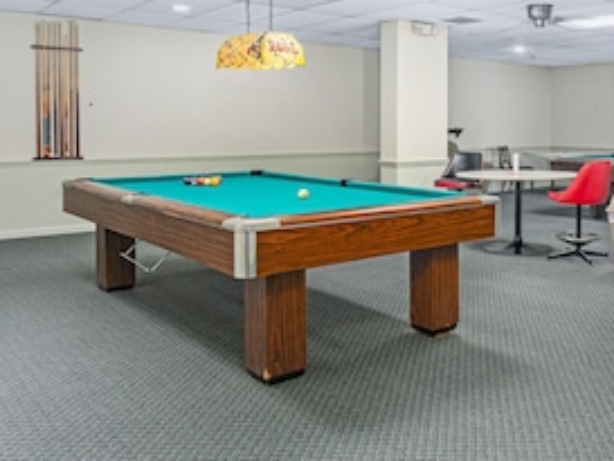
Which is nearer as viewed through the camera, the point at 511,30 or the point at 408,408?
the point at 408,408

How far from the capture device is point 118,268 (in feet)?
17.6

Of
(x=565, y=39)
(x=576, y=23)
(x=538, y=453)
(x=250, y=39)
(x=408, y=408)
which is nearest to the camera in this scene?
(x=538, y=453)

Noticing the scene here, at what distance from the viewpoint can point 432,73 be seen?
724 centimetres

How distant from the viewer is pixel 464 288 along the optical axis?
193 inches

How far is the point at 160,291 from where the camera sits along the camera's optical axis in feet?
17.4

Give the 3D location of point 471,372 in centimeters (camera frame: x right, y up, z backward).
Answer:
(80, -68, -332)

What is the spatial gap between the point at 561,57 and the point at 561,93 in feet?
6.04

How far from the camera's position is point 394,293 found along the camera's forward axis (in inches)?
191

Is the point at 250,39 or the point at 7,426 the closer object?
the point at 7,426

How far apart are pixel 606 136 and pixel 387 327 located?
8662 millimetres

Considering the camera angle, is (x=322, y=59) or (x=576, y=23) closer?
(x=576, y=23)

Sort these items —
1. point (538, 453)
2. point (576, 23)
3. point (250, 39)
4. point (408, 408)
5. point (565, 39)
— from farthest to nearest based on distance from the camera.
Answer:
point (565, 39) → point (576, 23) → point (250, 39) → point (408, 408) → point (538, 453)

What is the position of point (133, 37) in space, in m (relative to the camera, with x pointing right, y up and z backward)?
(-1.92, 2.24, -8.18)

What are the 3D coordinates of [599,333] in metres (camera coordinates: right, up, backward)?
(1.66, -0.60, -3.74)

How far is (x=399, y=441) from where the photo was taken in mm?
2695

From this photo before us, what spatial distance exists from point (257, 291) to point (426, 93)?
14.7ft

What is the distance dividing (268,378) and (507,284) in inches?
89.9

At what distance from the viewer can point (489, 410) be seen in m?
2.89

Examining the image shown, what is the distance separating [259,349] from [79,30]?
569cm

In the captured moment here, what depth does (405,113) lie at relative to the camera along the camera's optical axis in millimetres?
7135

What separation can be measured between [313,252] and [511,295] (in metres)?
2.03

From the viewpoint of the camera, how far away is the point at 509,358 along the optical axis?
346 centimetres
